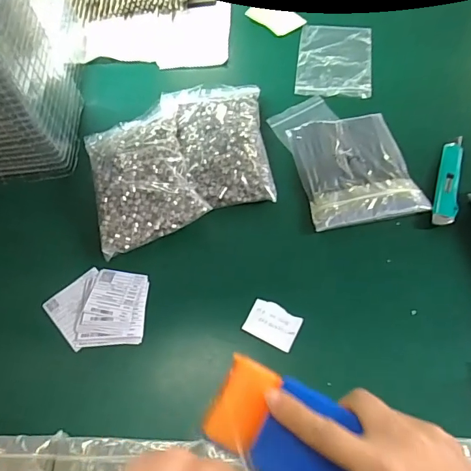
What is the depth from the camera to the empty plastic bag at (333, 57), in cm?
74.2
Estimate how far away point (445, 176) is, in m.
0.58
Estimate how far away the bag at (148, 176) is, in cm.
60.7
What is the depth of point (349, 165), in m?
0.60
